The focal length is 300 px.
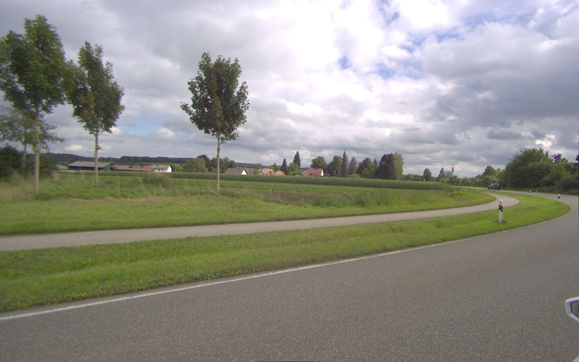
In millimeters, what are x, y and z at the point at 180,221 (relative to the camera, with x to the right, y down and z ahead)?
(-4016, 1341, 10718)

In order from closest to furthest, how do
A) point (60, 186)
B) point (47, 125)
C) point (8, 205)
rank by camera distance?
point (8, 205) → point (60, 186) → point (47, 125)

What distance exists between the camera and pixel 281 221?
462 inches

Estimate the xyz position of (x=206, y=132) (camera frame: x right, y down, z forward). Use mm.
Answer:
(-4457, -2564, 15568)

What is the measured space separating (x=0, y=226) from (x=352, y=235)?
10158mm

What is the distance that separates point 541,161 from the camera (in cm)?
7597

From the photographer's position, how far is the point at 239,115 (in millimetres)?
16556

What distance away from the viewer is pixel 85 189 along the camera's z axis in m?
14.2

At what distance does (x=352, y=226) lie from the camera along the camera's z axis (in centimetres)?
1073

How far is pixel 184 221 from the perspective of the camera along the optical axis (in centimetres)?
1078

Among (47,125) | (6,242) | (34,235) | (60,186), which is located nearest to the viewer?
(6,242)

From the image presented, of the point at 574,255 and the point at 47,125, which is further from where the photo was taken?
the point at 47,125

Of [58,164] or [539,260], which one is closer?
[539,260]

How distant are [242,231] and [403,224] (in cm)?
650

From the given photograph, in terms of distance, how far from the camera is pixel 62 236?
7.84 metres

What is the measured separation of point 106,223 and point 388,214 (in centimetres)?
1249

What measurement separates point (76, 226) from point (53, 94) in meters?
6.34

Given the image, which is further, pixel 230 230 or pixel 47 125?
pixel 47 125

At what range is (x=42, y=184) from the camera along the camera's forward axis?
45.7 feet

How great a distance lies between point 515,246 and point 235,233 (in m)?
7.55

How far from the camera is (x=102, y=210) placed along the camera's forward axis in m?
11.0

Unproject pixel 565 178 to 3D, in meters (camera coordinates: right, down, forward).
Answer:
(56.33, -0.91, 61.07)

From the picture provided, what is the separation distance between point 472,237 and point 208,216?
9.13 metres
